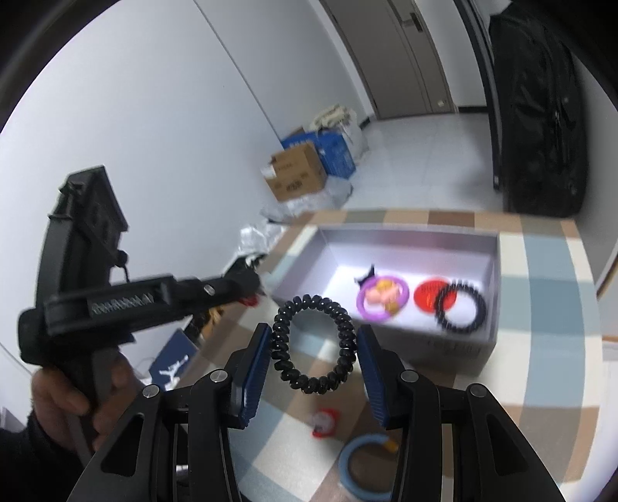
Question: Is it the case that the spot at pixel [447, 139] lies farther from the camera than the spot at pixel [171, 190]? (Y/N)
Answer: Y

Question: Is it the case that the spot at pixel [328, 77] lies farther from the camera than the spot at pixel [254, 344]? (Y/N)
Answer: Y

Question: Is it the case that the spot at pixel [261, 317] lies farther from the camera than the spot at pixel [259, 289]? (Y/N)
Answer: Y

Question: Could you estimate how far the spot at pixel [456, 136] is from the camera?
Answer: Approximately 127.0 centimetres.

